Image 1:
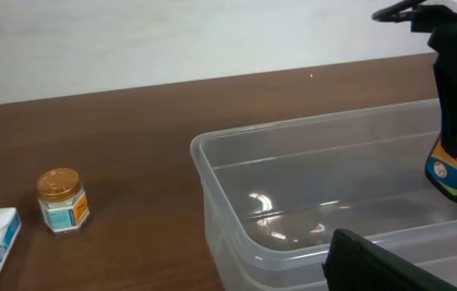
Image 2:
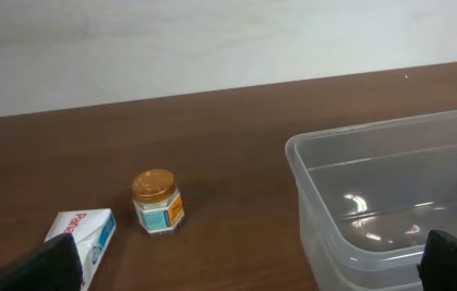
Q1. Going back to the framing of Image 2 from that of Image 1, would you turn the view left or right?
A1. Left

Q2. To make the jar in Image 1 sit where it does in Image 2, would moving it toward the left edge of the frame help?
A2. No

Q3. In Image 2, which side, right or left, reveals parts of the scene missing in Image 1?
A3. Left

